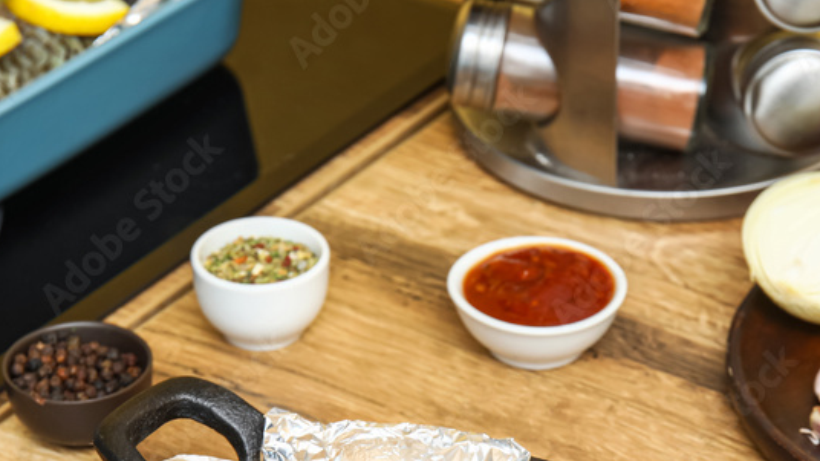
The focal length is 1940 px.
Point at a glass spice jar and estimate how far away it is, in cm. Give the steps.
Location: (533, 75)
Endpoints: (453, 51), (701, 100)
Apparent size = sqrt((701 - 453)**2 + (100 - 51)**2) = 253 px
Actual size ~ 11.1 cm
Depth = focal length * actual size / apparent size = 1940 * 11.1 / 253 = 85.1 cm
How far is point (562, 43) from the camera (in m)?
0.837
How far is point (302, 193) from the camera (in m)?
0.884
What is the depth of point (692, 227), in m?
0.873
